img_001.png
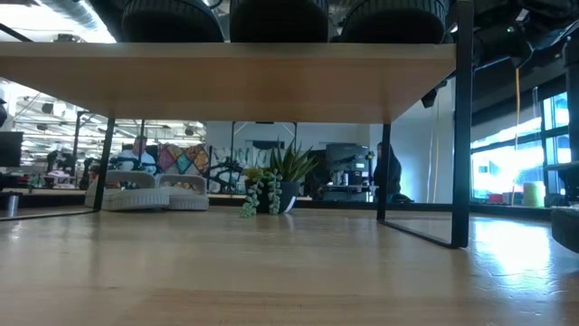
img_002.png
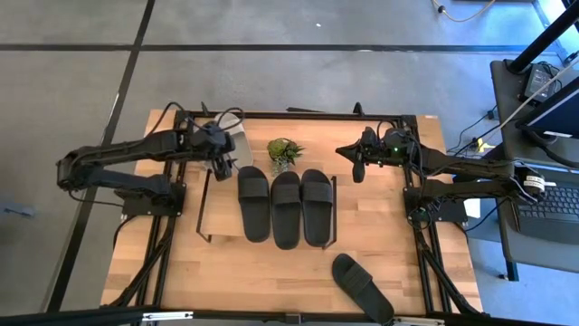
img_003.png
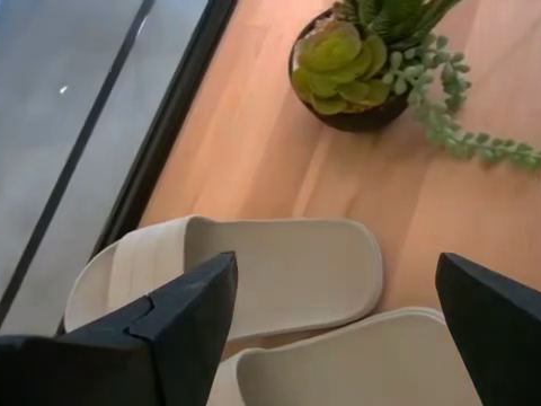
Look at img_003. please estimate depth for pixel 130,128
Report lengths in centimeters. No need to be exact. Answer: 164 cm
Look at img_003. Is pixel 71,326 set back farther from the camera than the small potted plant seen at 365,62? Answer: yes
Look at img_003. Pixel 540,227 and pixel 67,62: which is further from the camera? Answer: pixel 67,62
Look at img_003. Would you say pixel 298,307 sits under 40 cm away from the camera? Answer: yes
